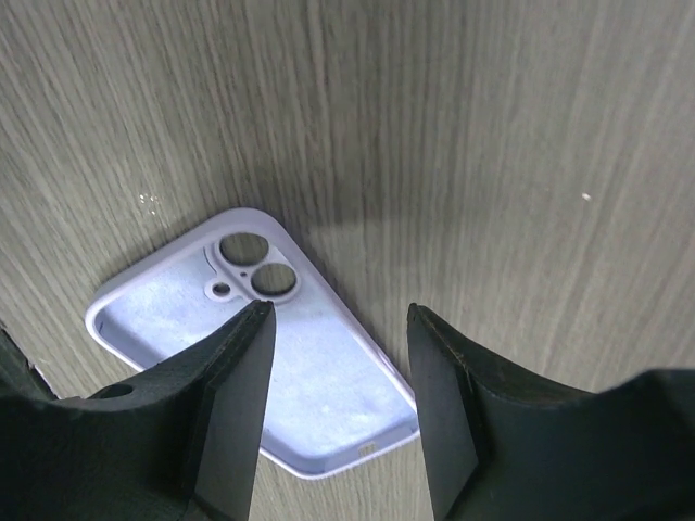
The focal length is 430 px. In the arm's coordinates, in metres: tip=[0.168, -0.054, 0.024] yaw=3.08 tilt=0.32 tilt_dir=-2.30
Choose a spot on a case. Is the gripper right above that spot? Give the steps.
Case: pixel (341, 404)
Spot straight below the gripper: (331, 287)
Gap right in the picture ~ 0.003 m
Gap up in the picture ~ -0.073 m
Picture right, in the arm's axes = (cos(yaw), sin(yaw)) = (cos(3.08), sin(3.08)) = (-0.998, 0.062)
Picture up, in the arm's axes = (-sin(yaw), cos(yaw)) = (-0.062, -0.998)
Move = gap right * picture right + gap up * picture up = 0.003 * (-0.998, 0.062) + (-0.073) * (-0.062, -0.998) = (0.002, 0.073) m
New position = tip + move = (0.168, -0.054) + (0.002, 0.073) = (0.170, 0.019) m
Distance to move = sqrt(0.002**2 + 0.073**2) = 0.073 m
Lined up (within 0.02 m)? 0.073 >= 0.02, so no
